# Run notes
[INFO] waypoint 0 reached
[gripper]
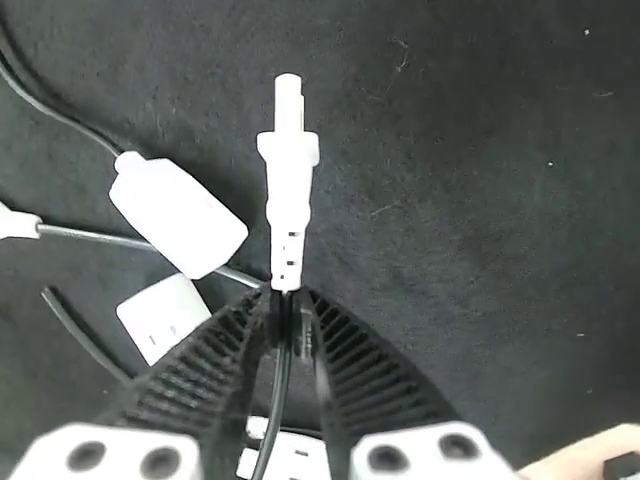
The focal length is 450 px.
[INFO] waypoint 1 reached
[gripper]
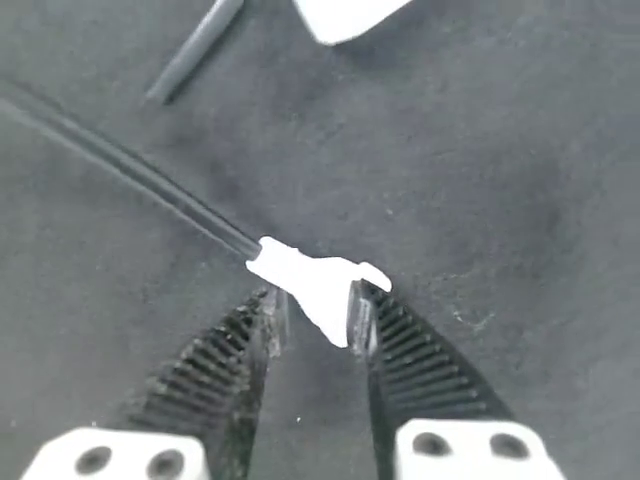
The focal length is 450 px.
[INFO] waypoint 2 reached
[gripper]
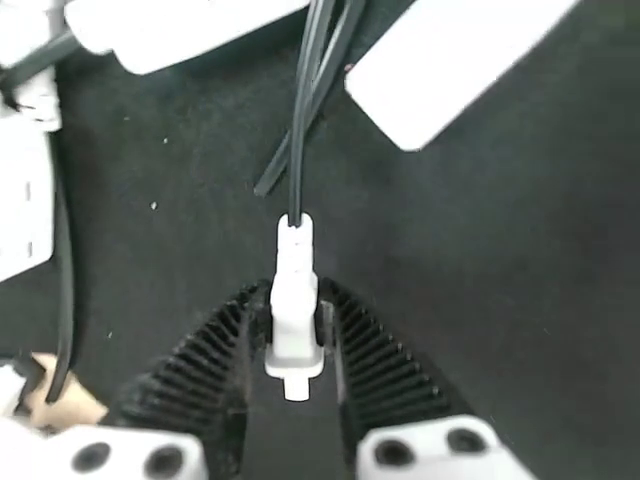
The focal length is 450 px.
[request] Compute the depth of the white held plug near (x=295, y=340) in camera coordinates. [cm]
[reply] 12.1 centimetres.
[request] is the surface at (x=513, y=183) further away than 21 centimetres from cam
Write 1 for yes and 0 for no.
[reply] 0
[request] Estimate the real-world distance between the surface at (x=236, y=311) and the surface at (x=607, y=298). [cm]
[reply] Just about 12.4 centimetres.
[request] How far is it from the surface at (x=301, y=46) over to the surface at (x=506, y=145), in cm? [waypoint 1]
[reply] approx 4.9 centimetres
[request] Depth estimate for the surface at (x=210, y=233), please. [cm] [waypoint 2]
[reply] That's 14.5 centimetres.
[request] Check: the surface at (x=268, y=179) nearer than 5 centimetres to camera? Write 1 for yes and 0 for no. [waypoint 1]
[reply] 0
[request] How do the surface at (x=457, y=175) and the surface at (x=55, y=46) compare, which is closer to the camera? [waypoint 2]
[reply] The surface at (x=55, y=46) is nearer.
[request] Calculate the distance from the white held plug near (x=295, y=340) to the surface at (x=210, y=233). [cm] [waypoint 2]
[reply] About 4.6 centimetres, straight-line.
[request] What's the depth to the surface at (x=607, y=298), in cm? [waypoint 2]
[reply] Approximately 15.3 centimetres.
